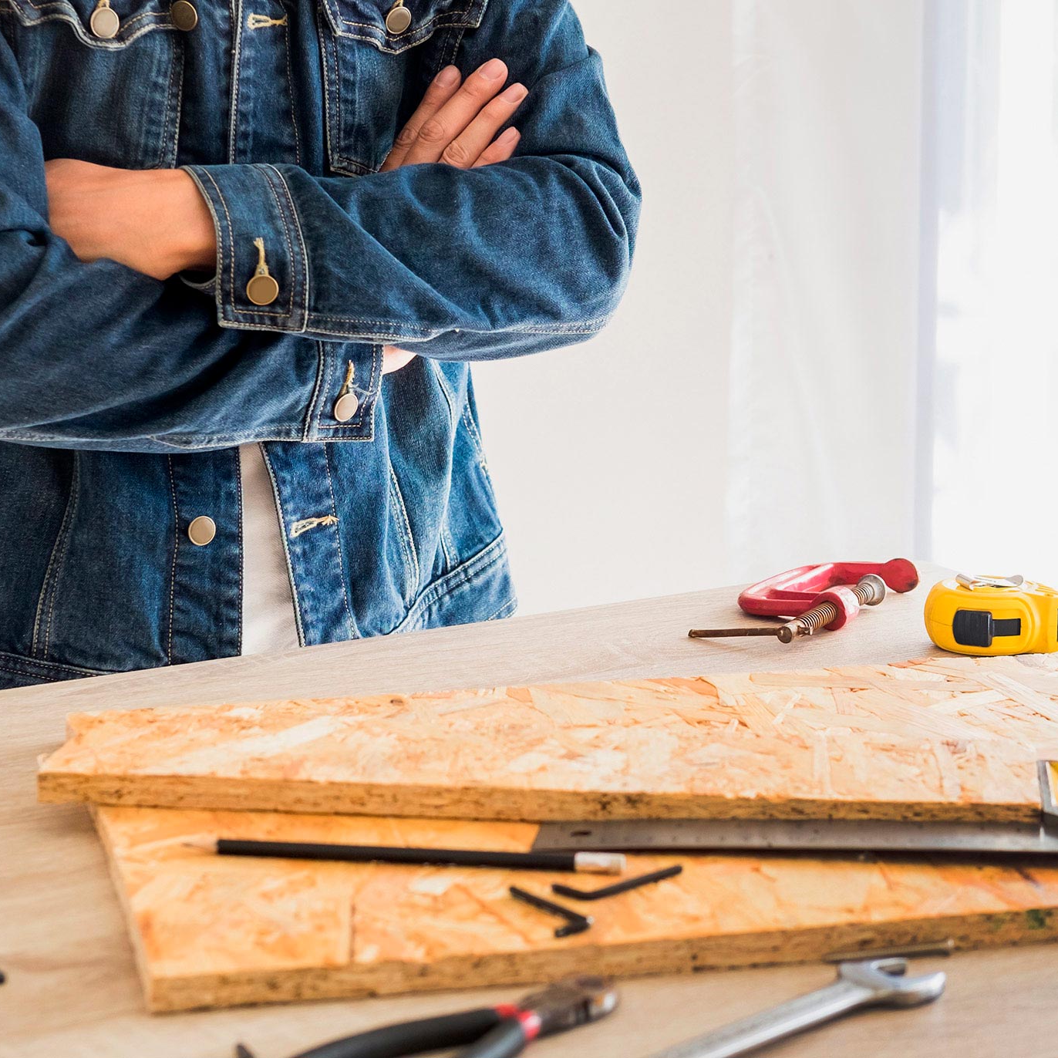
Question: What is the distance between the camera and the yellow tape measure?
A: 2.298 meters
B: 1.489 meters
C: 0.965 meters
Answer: C

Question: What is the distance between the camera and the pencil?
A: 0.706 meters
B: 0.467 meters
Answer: A

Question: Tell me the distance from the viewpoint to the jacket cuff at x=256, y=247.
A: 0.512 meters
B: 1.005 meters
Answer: B

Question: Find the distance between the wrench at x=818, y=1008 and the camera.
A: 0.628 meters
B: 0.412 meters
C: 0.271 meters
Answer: A

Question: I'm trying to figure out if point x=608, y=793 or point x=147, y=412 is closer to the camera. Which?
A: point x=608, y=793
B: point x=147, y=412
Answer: A

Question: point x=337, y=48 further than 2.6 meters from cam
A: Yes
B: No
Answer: B

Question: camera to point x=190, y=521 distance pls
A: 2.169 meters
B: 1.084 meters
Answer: B

